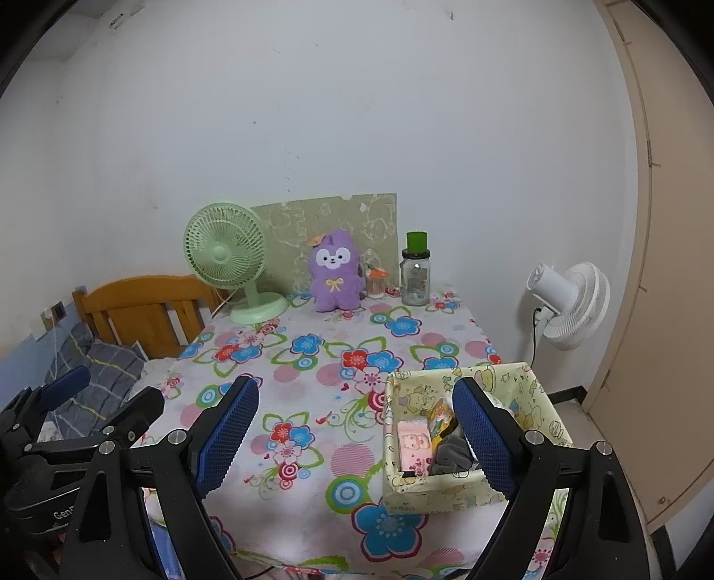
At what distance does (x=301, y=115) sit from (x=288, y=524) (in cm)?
86.9

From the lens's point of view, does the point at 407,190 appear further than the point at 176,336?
No

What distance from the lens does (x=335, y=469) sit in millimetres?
310

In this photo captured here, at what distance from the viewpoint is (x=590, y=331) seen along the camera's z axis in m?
0.54

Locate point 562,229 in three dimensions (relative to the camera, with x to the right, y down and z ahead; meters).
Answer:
(0.714, -0.263, 0.724)

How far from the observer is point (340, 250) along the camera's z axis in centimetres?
72.2

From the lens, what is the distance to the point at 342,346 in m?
0.57

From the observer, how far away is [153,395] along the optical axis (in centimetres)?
11.9

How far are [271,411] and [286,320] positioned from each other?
315 millimetres

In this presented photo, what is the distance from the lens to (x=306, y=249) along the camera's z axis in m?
0.79

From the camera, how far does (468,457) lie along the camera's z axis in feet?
0.74

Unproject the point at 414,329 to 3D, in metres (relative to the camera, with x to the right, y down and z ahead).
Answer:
(0.134, 0.054, 0.603)

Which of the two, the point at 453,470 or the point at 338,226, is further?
the point at 338,226

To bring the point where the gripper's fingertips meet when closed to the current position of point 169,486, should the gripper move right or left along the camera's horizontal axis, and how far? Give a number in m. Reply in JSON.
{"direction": "left", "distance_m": 0.049}

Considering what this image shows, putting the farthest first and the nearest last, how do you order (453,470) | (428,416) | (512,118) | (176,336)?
(176,336), (512,118), (428,416), (453,470)

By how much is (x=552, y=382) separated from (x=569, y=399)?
0.27 m

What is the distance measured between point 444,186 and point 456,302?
331mm

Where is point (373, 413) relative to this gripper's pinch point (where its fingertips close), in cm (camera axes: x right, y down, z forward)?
(2.8, 12.7, 26.8)

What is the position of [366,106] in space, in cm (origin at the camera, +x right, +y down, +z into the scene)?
(3.2, -54.3, 60.8)

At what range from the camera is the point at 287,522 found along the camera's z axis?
0.24 metres

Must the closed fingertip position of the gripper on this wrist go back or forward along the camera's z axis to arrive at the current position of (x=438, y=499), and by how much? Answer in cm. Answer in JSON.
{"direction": "forward", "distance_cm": 7.7}

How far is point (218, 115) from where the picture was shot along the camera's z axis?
60.0 centimetres

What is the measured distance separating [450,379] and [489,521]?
0.19 metres

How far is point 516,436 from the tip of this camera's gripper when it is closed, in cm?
7.8

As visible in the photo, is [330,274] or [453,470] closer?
[453,470]

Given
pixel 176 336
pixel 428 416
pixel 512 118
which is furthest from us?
pixel 176 336

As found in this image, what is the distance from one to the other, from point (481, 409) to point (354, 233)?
0.73 meters
